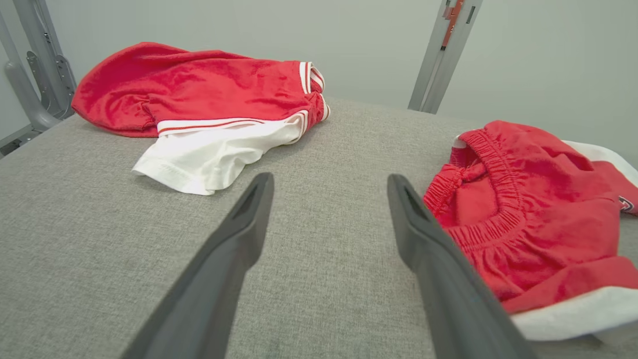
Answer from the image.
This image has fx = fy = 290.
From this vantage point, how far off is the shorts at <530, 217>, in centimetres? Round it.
20 centimetres.
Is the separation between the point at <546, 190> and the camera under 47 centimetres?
Yes.
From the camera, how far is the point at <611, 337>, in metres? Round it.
0.18 metres.
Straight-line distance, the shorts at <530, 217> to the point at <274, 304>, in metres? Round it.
0.19 metres.
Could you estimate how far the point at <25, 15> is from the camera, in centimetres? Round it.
66 centimetres.
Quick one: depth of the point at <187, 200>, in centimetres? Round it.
23 centimetres.
